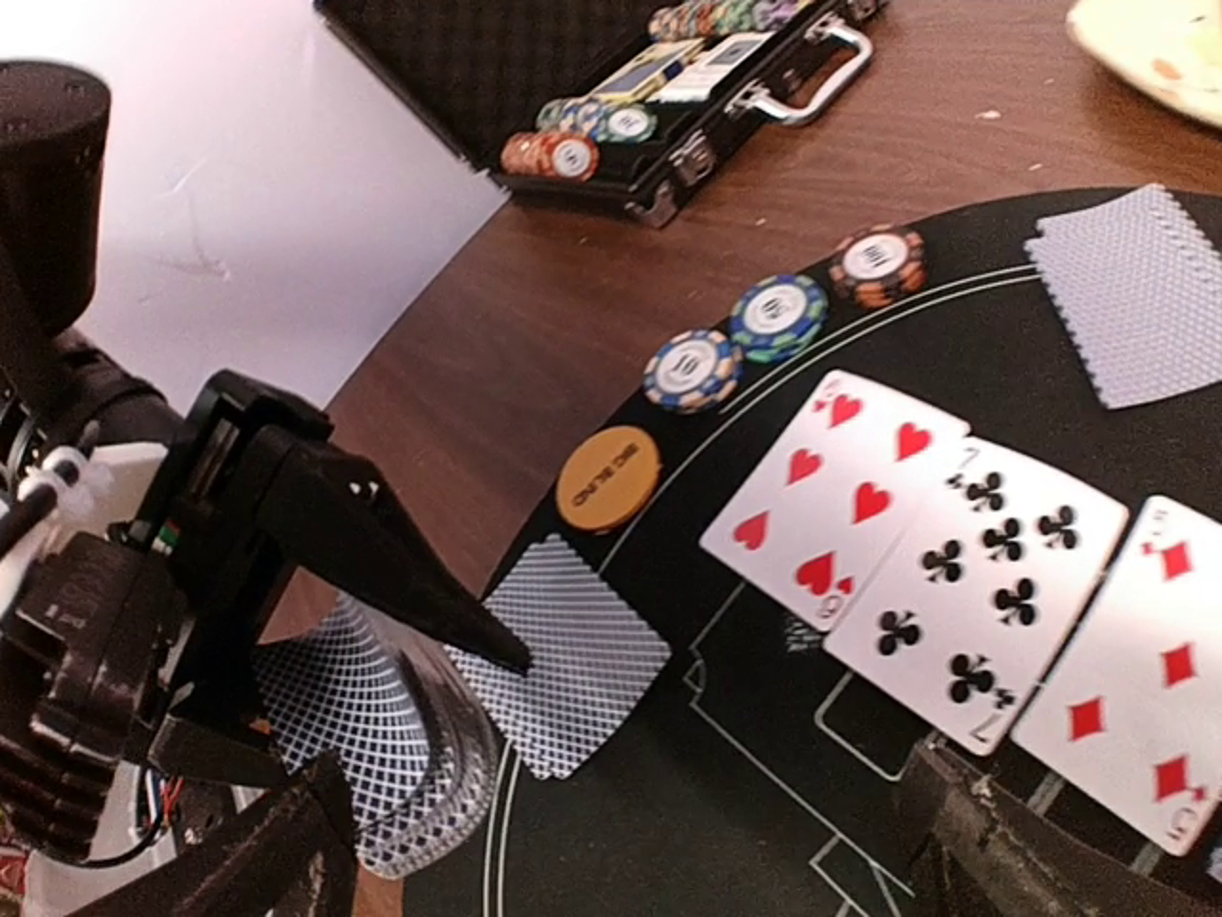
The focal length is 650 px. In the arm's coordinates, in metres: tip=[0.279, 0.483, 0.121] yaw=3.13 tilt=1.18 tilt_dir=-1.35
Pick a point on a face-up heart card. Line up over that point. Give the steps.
Face-up heart card: at (821, 511)
Spot straight below the gripper: (805, 837)
Error right in the picture ≈ 0.023 m
Error up in the picture ≈ 0.103 m
Picture right, in the arm's axes = (cos(yaw), sin(yaw)) = (cos(3.13), sin(3.13)) = (-1.000, 0.012)
Picture up, in the arm's axes = (-sin(yaw), cos(yaw)) = (-0.012, -1.000)
Move = error right × picture right + error up × picture up = 0.023 × (-1.000, 0.012) + 0.103 × (-0.012, -1.000) = (-0.024, -0.103) m
Goal = tip + move = (0.279, 0.483) + (-0.024, -0.103) = (0.255, 0.380) m
Distance to move = √((-0.024)² + (-0.103)²) = 0.106 m
Lined up already (within 0.02 m)? 0.106 ≥ 0.02, so no
